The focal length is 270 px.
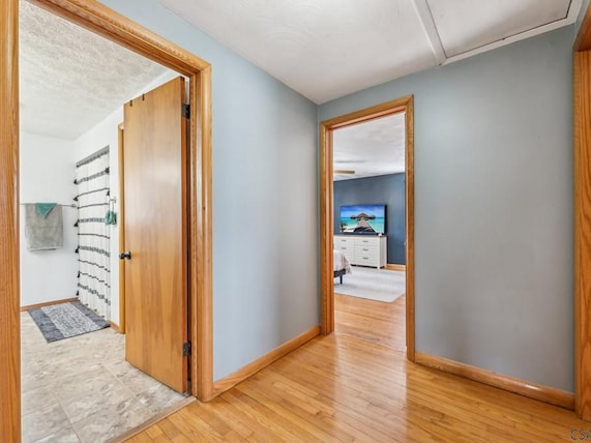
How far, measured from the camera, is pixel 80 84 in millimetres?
2548

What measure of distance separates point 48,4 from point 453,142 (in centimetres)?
245

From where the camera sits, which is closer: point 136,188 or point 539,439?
point 539,439

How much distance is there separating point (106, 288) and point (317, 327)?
2.55 m

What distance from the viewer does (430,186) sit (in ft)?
7.08

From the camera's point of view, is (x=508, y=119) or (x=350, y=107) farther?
(x=350, y=107)

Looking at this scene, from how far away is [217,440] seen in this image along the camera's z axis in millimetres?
1476

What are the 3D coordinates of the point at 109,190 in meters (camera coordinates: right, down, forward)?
(-2.13, -0.35, 3.22)

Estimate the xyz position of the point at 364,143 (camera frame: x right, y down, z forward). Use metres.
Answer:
(1.12, -1.25, 4.33)

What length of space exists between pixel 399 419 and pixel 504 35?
8.32ft

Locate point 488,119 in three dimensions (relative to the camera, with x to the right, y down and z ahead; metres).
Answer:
(1.39, -0.73, 1.90)

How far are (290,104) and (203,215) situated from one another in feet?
4.56

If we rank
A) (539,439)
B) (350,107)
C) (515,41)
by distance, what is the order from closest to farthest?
(539,439), (515,41), (350,107)

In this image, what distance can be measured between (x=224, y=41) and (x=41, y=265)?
4.31 meters

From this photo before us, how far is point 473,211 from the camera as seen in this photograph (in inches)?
77.4

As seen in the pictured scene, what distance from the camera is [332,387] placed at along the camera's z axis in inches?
75.2

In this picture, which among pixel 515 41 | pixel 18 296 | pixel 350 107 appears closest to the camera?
pixel 18 296

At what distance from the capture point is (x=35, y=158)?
4.07 meters

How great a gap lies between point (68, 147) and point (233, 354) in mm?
4360

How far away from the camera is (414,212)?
88.1 inches

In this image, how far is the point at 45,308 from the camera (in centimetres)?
393

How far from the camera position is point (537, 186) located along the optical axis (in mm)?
1723

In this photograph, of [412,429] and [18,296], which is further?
[412,429]
